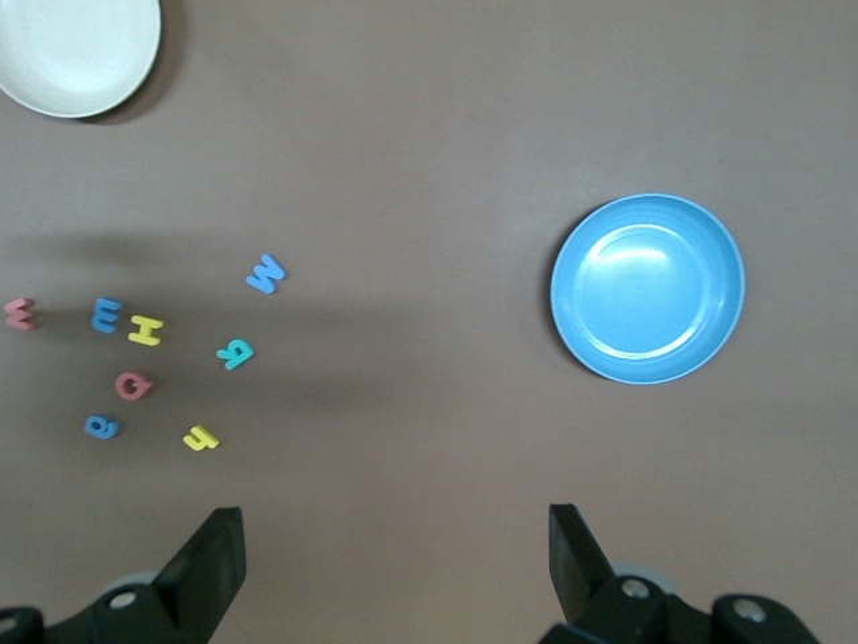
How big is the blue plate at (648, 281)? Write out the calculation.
Physical size: about 19.8 cm
Opposite edges: (551, 288), (744, 288)
Apparent size = 744 - 551 = 193 px
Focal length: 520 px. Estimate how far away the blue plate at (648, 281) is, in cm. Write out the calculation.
Distance from the camera = focal length * physical size / apparent size = 520 * 19.8 / 193 = 53.3 cm
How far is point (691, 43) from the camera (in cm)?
52.2
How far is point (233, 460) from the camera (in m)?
0.604
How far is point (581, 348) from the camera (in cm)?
55.2
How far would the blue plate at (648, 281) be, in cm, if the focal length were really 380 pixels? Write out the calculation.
Distance from the camera = focal length * physical size / apparent size = 380 * 19.8 / 193 = 39.0 cm
